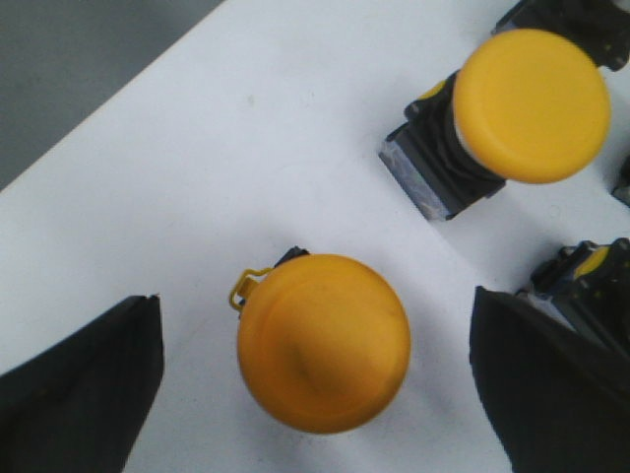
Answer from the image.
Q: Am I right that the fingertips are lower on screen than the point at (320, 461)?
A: No.
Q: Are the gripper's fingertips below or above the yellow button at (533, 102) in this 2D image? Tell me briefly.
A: The gripper's fingertips appear below the yellow button at (533, 102) in the 2D image.
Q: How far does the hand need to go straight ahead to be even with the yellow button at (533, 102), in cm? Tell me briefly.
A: 2.1cm more.
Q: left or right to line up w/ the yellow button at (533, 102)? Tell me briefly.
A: My answer: right.
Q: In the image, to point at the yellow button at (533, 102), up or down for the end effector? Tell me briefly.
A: I'd say up.
